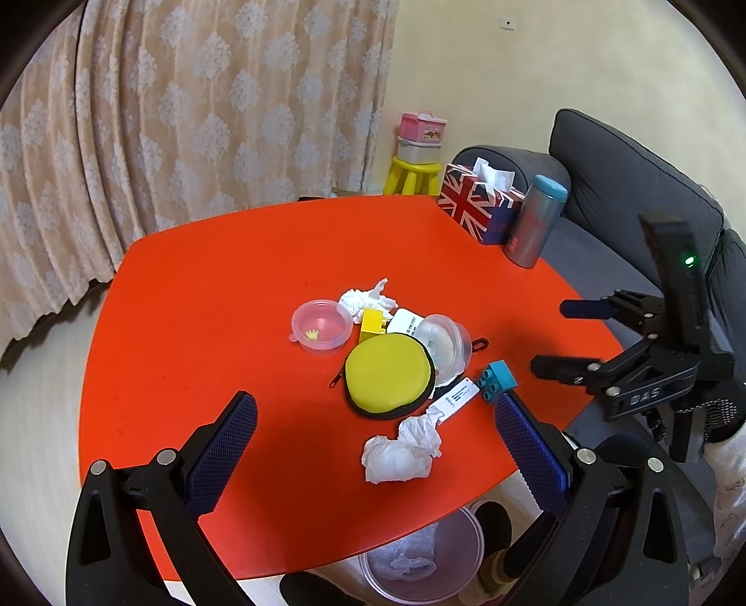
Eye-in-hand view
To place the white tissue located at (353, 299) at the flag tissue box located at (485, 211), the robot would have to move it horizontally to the right in the image.
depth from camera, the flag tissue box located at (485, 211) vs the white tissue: farther
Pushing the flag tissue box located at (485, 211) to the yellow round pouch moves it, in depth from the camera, closer
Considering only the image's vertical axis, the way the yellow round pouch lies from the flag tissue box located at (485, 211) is down.
